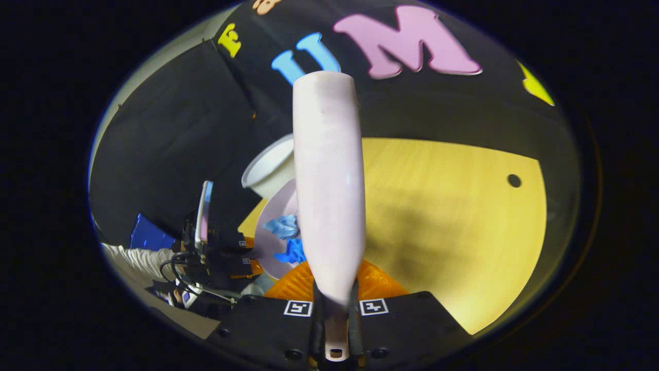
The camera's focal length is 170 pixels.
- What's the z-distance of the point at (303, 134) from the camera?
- around 81 mm
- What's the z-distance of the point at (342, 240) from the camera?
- around 81 mm
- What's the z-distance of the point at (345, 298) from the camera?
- around 84 mm
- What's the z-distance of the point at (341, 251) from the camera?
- around 81 mm
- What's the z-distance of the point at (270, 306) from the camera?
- around 57 mm
